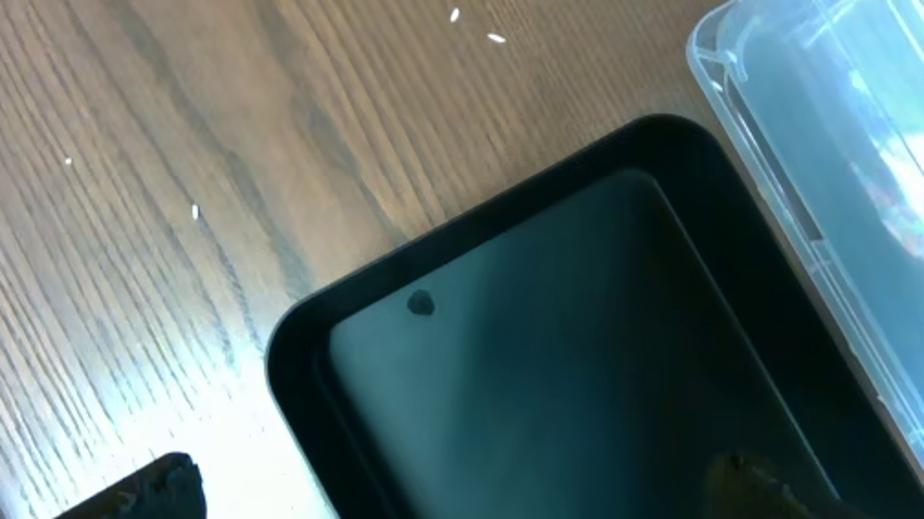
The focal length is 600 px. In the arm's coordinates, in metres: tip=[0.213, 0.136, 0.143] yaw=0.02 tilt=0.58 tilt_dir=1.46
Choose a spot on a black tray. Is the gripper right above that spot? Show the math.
Black tray: pixel (558, 402)
Going straight down, the gripper lands at: (417, 396)
Offset right in the image ≈ 0.060 m
Offset up in the image ≈ -0.002 m
Image right, in the arm's axes = (cos(yaw), sin(yaw)) = (cos(0.02), sin(0.02)) = (1.000, 0.020)
Image up, in the arm's axes = (-sin(yaw), cos(yaw)) = (-0.020, 1.000)
Move = offset right · image right + offset up · image up = 0.060 · (1.000, 0.020) + (-0.002) · (-0.020, 1.000) = (0.060, -0.001) m
Target = tip + move = (0.213, 0.136) + (0.060, -0.001) = (0.273, 0.135) m
Distance to move = √(0.060² + (-0.001)²) = 0.060 m
Lined up (within 0.02 m)? 0.060 ≥ 0.02, so no
